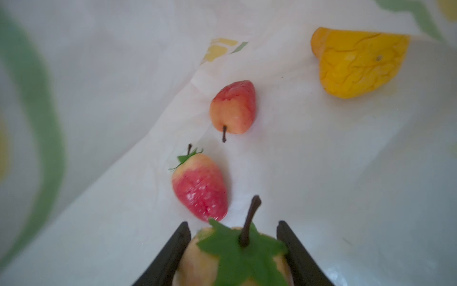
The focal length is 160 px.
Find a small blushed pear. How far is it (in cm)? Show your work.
Position in the image: (233, 109)
Endpoints: (233, 83), (233, 133)
Apparent size = 133 - 83 = 50 px
Physical size ≈ 5.6 cm
Depth = focal length × physical size / apparent size = 160 × 5.6 / 50 = 17.9 cm
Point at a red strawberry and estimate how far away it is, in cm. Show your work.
Position in the image: (200, 191)
Endpoints: (183, 162), (224, 217)
Apparent size = √((224 - 183)² + (217 - 162)²) = 69 px
Physical size ≈ 7.0 cm
Depth = focal length × physical size / apparent size = 160 × 7.0 / 69 = 16.2 cm
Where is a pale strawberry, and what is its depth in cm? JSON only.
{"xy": [247, 255], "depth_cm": 7.3}
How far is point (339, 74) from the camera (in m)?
0.135
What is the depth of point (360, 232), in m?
0.128
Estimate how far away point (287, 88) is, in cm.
19.6
